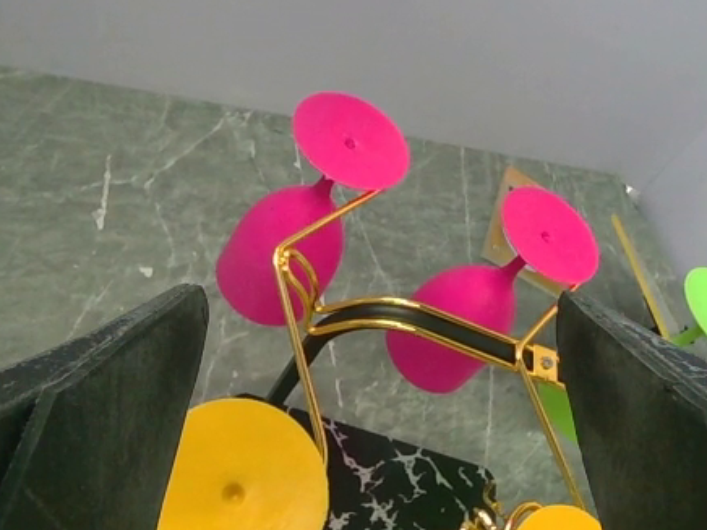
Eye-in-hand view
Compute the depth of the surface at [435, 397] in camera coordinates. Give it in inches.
Approx. 26.3 in.
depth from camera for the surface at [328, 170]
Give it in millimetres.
Approx. 357 mm.
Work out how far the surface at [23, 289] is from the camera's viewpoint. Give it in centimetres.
Approx. 57.6 cm.
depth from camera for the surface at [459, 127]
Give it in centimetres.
Approx. 92.8 cm.
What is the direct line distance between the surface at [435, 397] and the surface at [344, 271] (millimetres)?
Approx. 172 mm.
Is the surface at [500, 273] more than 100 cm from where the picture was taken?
Nope.
